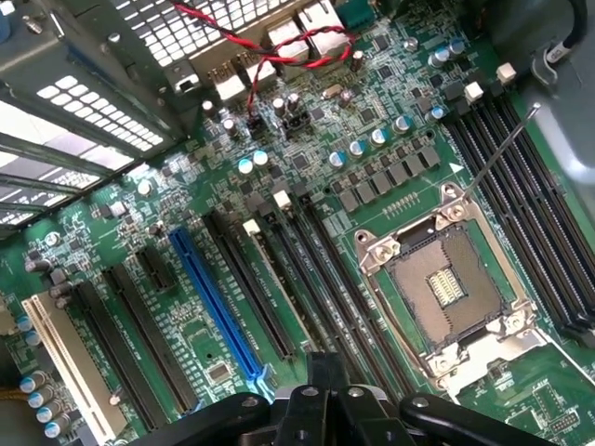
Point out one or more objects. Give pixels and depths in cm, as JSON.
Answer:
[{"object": "square silver-framed CPU socket", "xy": [445, 289], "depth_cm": 20.6}]

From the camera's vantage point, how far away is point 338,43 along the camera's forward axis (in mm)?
177

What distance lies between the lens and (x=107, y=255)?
204 mm

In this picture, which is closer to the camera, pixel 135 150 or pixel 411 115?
pixel 135 150

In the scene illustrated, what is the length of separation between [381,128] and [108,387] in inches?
8.22

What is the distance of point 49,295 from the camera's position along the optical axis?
0.192 meters

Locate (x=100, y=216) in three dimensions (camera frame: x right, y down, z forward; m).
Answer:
(-0.110, -0.006, 0.204)

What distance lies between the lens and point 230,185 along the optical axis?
0.674 feet

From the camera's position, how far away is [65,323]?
0.640 feet

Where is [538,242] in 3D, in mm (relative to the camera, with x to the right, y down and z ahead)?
(136, 8, 204)

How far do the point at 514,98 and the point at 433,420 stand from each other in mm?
189

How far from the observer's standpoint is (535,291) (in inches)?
8.15

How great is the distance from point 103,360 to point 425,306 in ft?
0.599

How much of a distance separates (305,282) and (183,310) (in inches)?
2.76

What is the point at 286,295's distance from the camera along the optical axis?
202 mm

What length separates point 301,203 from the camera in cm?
19.5

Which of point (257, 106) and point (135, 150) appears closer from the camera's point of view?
point (135, 150)
